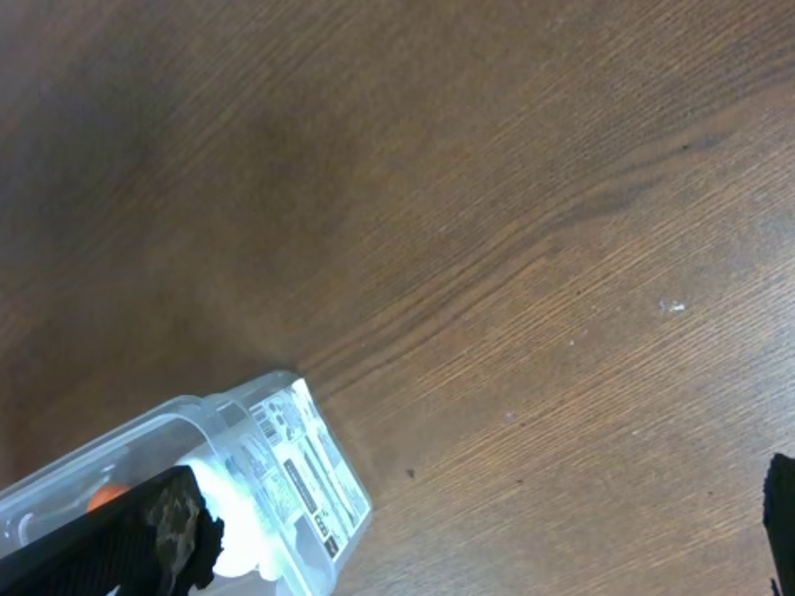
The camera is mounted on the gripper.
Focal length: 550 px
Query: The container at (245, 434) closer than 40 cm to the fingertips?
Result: Yes
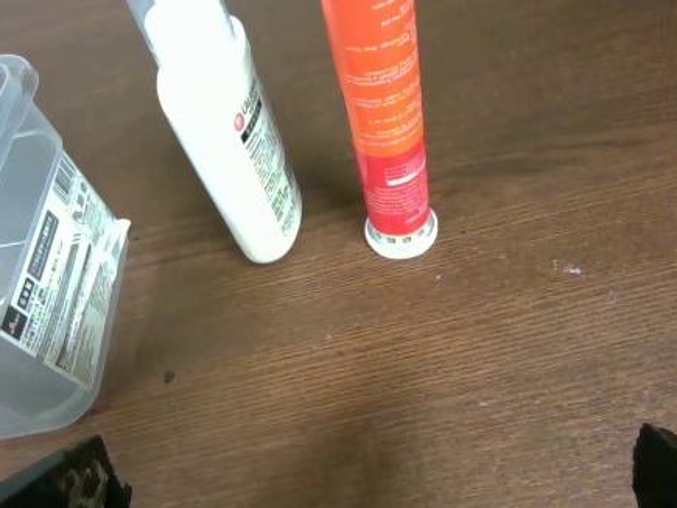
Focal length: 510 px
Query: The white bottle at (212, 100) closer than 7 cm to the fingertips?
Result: No
